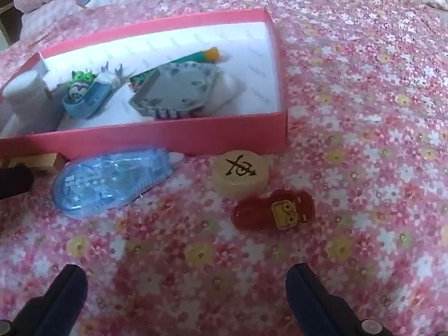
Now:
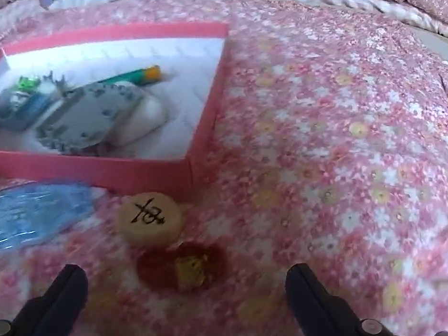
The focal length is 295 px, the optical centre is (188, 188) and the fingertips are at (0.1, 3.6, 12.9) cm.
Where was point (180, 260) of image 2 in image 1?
[276, 203]
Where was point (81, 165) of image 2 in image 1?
[174, 129]
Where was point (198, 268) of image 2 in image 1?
[292, 210]
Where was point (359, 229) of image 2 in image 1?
[415, 180]
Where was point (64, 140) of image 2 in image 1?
[166, 107]
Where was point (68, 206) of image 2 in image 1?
[147, 170]
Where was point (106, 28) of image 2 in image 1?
[152, 21]
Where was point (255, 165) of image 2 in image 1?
[322, 130]
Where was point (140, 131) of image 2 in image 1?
[224, 97]
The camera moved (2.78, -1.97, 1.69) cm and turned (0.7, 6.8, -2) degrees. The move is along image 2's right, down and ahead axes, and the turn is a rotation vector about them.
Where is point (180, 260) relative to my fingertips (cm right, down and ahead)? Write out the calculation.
Match in image 1: (276, 203)
Lens distortion: small
Corrected for the turn = (276, 203) rotated by (-0.7, -6.8, 2) degrees = (238, 209)
Disparity in x = 238 - 180 = 58 px
Pixels from centre = 238 - 188 = 50 px
Depth = (focal length × move right - pixels from centre × move ahead) / disparity = (295 × 2.78 - 50 × 1.69) / 58 = (820.1 - 84.5) / 58 = 735.6 / 58 = 12.7 cm
Right of the camera = (x - centre x) × depth / focal length = (180 - 188) × 12.7 / 295 = -0.3 cm
Down from the camera = (y - centre y) × depth / focal length = (260 - 188) × 12.7 / 295 = 3.1 cm
From the fingertips = (right, down, depth) - fingertips = (-0.3, 3.1, 12.7) - (0.1, 3.6, 12.9) = (-0.4, -0.5, -0.2) cm
Between the fingers? yes
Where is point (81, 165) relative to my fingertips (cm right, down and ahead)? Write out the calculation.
Match in image 1: (174, 129)
Lens distortion: too large to triangulate
Depth ≈ 14.4 cm
Right of the camera ≈ -5.5 cm
Down from the camera ≈ -1.2 cm
From the fingertips = (right, down, depth) - fingertips = (-5.5, -1.2, 14.4) - (0.1, 3.6, 12.9) = (-5.6, -4.8, 1.5) cm
Between the fingers? no
